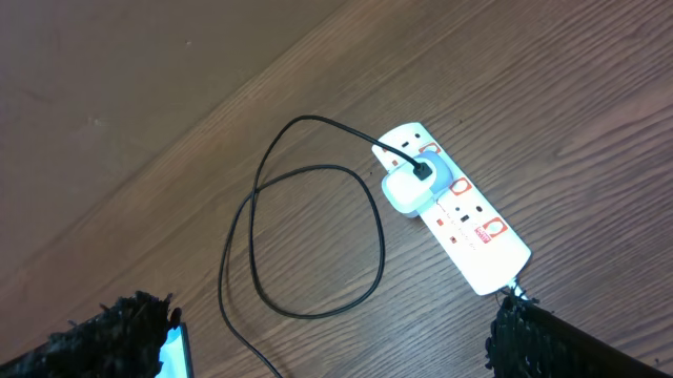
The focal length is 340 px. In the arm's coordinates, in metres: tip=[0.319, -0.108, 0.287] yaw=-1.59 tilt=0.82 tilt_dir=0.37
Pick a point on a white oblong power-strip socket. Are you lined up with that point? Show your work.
White oblong power-strip socket: at (487, 250)
Going straight down, the gripper lands at: (441, 304)
Offset right in the image ~ 0.049 m
Offset up in the image ~ 0.050 m
Image right, in the arm's axes = (cos(yaw), sin(yaw)) = (cos(-1.59), sin(-1.59)) = (-0.019, -1.000)
Image up, in the arm's axes = (-sin(yaw), cos(yaw)) = (1.000, -0.019)
Move = offset right * image right + offset up * image up = 0.049 * (-0.019, -1.000) + 0.050 * (1.000, -0.019) = (0.049, -0.050) m
New position = tip + move = (0.319, -0.108) + (0.049, -0.050) = (0.368, -0.158) m
Distance to move = sqrt(0.049**2 + (-0.050)**2) = 0.070 m
Lined up (within 0.02 m)? 0.070 >= 0.02, so no
